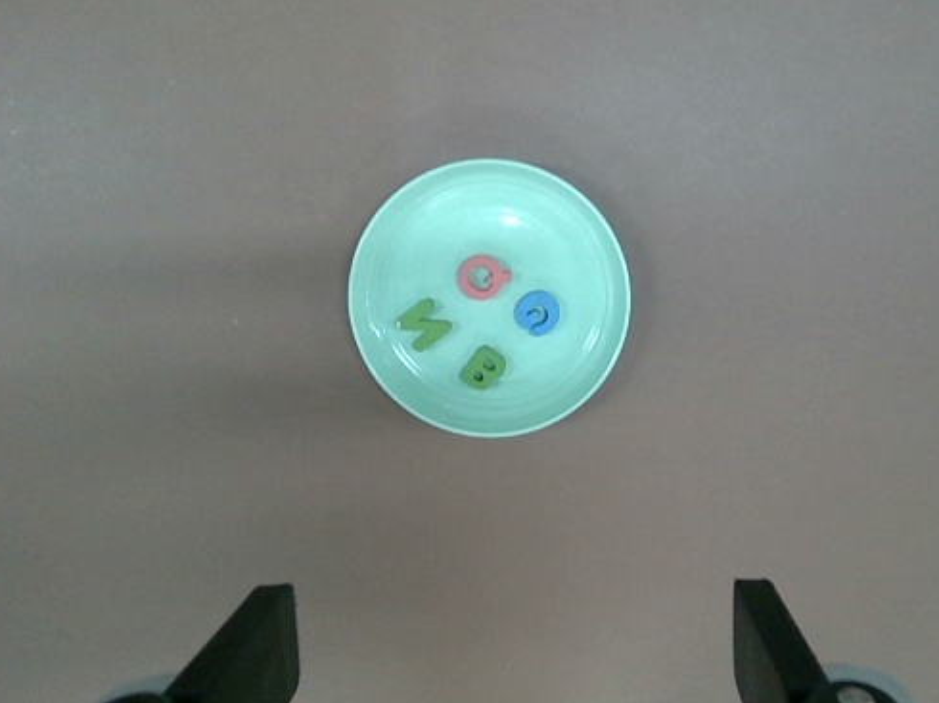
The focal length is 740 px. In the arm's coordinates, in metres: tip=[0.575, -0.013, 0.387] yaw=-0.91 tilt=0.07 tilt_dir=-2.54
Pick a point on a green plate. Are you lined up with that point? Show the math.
Green plate: pixel (489, 294)
Spot straight below the gripper: (545, 309)
Offset right in the picture ≈ -0.040 m
Offset up in the picture ≈ 0.012 m
Picture right, in the arm's axes = (cos(yaw), sin(yaw)) = (cos(-0.91), sin(-0.91)) = (0.614, -0.790)
Picture up, in the arm's axes = (-sin(yaw), cos(yaw)) = (0.790, 0.614)
Move = offset right × picture right + offset up × picture up = -0.040 × (0.614, -0.790) + 0.012 × (0.790, 0.614) = (-0.015, 0.039) m
New position = tip + move = (0.575, -0.013) + (-0.015, 0.039) = (0.560, 0.026) m
Length of the move = √((-0.015)² + 0.039²) = 0.042 m
Lined up (within 0.02 m)? 0.042 ≥ 0.02, so no
